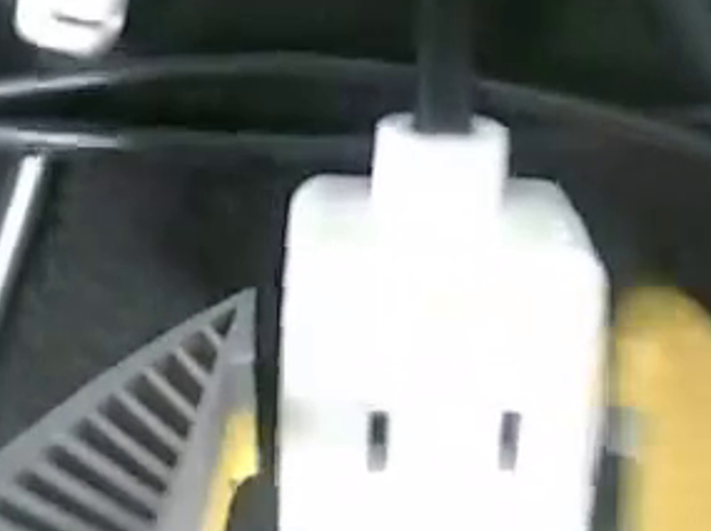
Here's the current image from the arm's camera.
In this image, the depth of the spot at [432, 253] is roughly 103 mm.
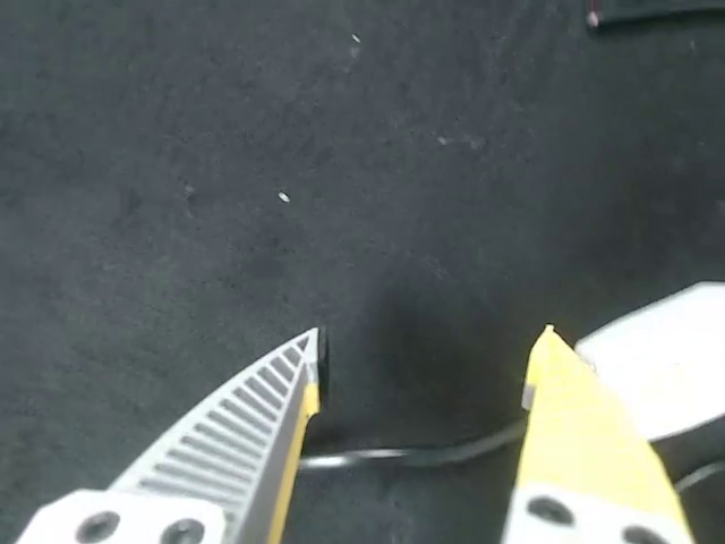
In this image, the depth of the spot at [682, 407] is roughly 138 mm.
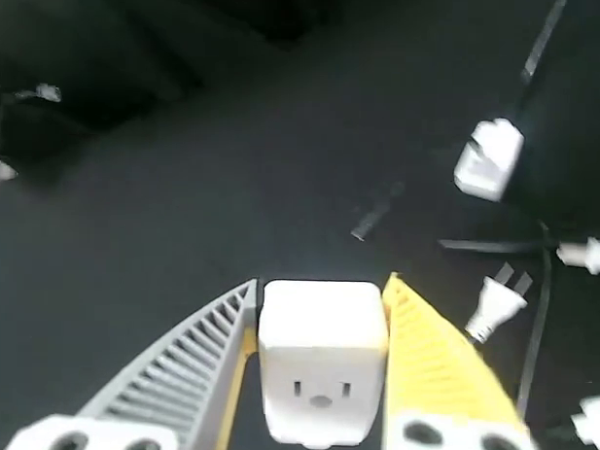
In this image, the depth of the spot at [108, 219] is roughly 445 mm.
